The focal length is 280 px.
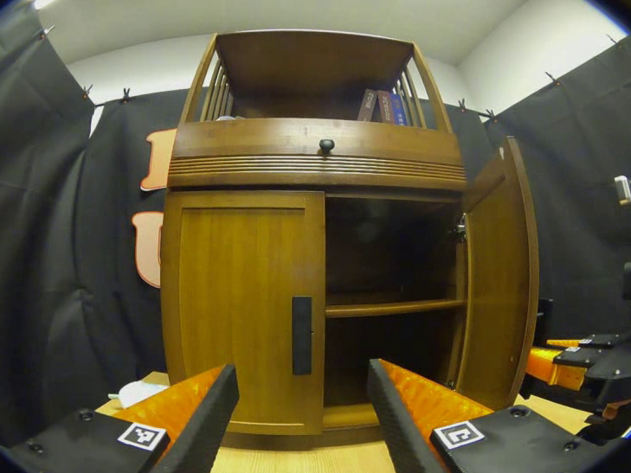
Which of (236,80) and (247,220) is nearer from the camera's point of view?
(247,220)

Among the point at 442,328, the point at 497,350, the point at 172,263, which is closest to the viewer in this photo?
the point at 497,350

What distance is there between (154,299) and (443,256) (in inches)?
39.10

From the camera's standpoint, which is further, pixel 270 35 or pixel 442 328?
pixel 270 35

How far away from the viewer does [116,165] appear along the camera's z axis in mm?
940

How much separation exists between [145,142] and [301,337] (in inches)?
43.58

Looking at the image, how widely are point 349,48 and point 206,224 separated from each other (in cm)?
75.8

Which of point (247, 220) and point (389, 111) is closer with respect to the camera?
point (247, 220)

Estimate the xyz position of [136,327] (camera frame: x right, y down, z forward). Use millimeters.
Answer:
(-724, 419, 898)

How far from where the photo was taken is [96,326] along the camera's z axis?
2.579 feet

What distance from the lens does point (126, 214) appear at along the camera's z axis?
36.37 inches

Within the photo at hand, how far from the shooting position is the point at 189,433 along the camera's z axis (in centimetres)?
7.1

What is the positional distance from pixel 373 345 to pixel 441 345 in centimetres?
32.1

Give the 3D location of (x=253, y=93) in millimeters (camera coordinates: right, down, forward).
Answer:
(-226, -613, 897)

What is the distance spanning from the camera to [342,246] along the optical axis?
2.754 ft

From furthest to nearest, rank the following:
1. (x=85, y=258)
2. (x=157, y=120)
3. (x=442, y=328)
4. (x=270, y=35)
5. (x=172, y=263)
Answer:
(x=157, y=120) → (x=85, y=258) → (x=270, y=35) → (x=442, y=328) → (x=172, y=263)

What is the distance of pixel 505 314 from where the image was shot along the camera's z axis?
0.337 meters

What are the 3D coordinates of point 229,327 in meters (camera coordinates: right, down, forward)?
(-0.143, 0.174, 0.428)

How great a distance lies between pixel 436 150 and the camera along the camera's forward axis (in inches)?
20.00

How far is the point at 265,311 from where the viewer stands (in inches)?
17.29

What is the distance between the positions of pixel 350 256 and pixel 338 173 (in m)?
0.415

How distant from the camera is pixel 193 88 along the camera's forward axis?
0.529m

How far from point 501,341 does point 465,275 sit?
0.592ft
